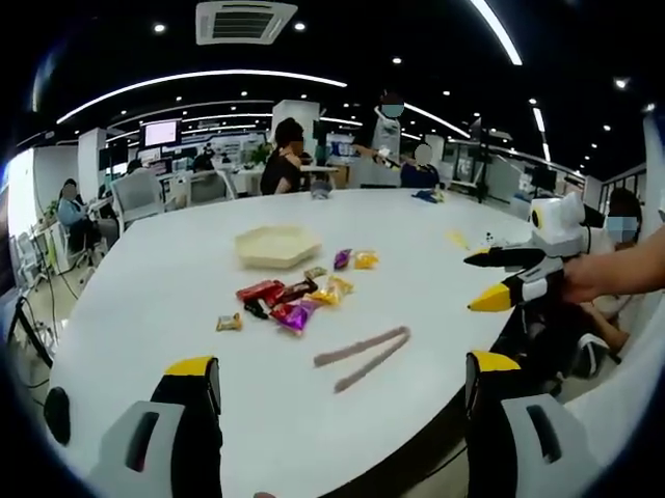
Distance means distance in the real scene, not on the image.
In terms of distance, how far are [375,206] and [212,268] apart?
77.1 cm

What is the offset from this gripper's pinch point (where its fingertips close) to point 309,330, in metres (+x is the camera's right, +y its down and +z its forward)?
(-0.040, 0.058, 0.178)

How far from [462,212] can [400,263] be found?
0.89m

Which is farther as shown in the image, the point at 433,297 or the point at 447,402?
the point at 433,297

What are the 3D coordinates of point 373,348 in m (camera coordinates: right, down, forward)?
(0.047, 0.126, 0.278)

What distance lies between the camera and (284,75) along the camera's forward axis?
2.98 m

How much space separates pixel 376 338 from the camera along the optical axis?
0.936ft

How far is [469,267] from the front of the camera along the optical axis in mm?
506

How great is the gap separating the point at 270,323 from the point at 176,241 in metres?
0.50

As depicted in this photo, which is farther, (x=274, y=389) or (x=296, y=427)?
(x=274, y=389)

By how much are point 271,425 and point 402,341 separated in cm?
20.5

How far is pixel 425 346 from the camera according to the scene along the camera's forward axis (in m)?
0.28

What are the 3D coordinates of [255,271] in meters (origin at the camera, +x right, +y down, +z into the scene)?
(-0.174, 0.034, 0.436)

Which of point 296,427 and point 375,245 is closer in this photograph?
point 296,427

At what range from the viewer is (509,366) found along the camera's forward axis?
0.07 metres

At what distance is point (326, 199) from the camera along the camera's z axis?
1.09 meters

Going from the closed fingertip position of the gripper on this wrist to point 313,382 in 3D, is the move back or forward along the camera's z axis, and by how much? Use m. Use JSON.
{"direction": "forward", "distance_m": 0.099}

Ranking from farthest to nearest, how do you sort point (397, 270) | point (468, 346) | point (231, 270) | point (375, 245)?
point (375, 245) → point (397, 270) → point (231, 270) → point (468, 346)

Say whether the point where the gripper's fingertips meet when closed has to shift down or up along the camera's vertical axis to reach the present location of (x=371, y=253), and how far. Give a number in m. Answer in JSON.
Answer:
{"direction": "up", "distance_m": 0.054}

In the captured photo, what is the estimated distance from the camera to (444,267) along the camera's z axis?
49.7 cm

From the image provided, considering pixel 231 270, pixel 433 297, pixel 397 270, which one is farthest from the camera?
pixel 397 270

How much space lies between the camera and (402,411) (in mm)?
189

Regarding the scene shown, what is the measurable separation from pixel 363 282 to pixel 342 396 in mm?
244

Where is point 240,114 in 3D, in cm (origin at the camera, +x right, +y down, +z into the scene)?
(-289.7, -415.4, 506.6)

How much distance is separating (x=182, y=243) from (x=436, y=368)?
0.69 meters

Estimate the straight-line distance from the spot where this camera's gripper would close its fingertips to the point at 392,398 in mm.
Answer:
152

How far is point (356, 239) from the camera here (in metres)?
0.63
